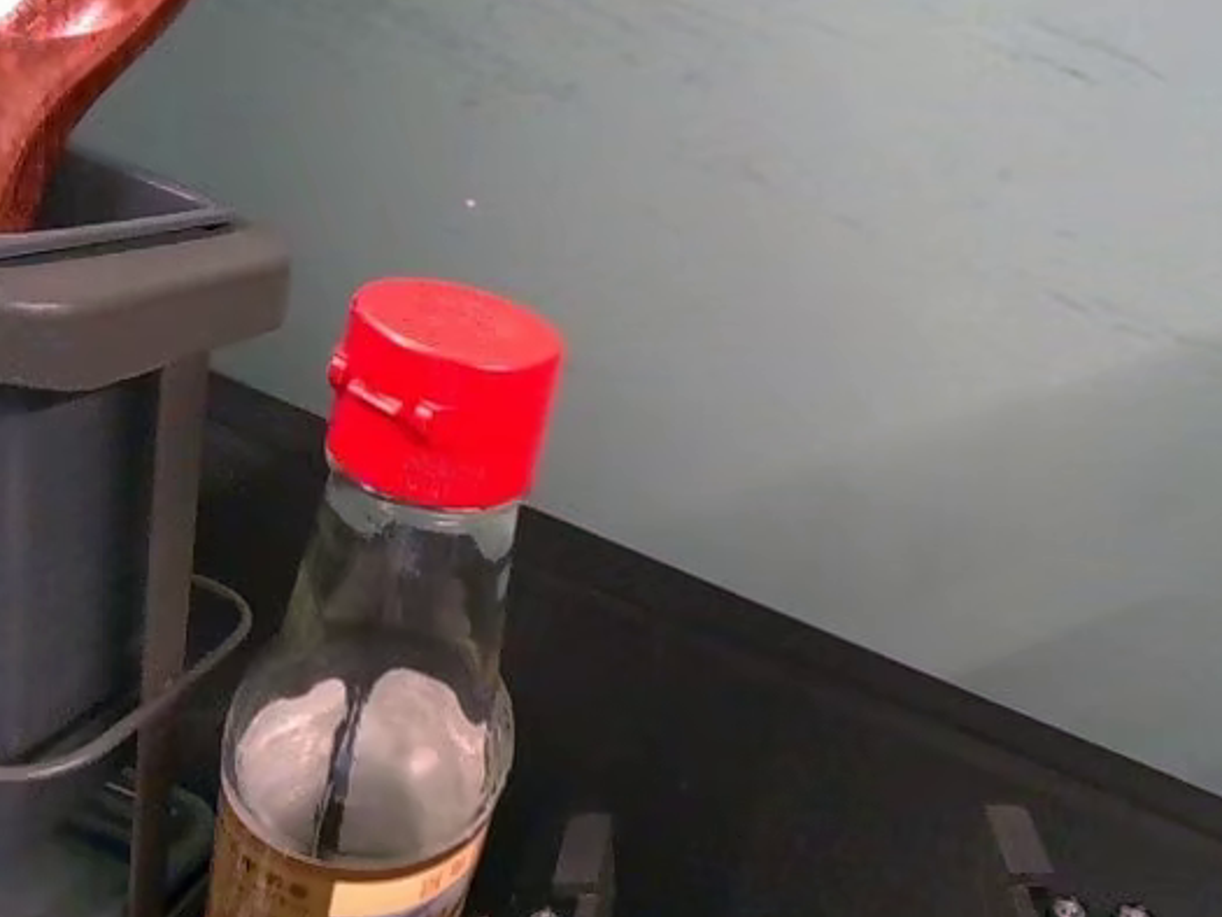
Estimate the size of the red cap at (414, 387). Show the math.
Physical size ≈ 2.8 cm
Opposite edges: (332, 365), (545, 423)
Size in the image = √((545 - 332)² + (423 - 365)²) = 221 px
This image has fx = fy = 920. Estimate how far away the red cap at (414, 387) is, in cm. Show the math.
Depth = focal length × physical size / size in the image = 920 × 2.8 / 221 = 11.7 cm
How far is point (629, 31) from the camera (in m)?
0.604
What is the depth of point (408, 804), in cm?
14.3
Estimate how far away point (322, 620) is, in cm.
13.8
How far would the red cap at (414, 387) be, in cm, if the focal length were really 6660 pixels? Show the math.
Depth = focal length × physical size / size in the image = 6660 × 2.8 / 221 = 84.4 cm
